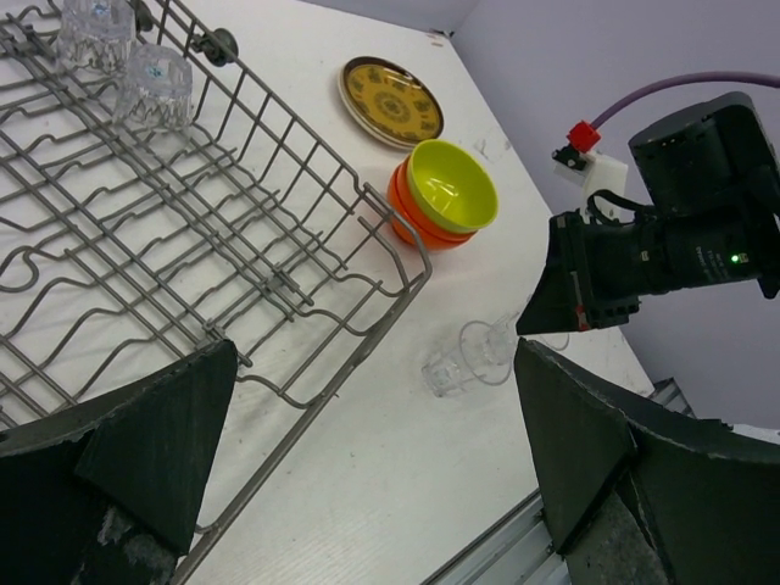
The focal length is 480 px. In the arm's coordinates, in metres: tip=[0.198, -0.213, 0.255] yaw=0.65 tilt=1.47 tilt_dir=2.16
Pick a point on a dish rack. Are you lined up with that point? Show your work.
Dish rack: pixel (152, 246)
Going straight down, the gripper lands at: (194, 508)
Error right in the picture ≈ -0.080 m
Error up in the picture ≈ 0.189 m
Picture right, in the arm's axes = (cos(yaw), sin(yaw)) = (cos(0.65), sin(0.65)) = (0.796, 0.605)
Picture up, in the arm's axes = (-sin(yaw), cos(yaw)) = (-0.605, 0.796)
Move = error right · picture right + error up · picture up = -0.080 · (0.796, 0.605) + 0.189 · (-0.605, 0.796) = (-0.178, 0.102) m
New position = tip + move = (0.198, -0.213) + (-0.178, 0.102) = (0.020, -0.111) m
Distance to move = √((-0.178)² + 0.102²) = 0.205 m
Lined up (within 0.02 m)? 0.205 ≥ 0.02, so no
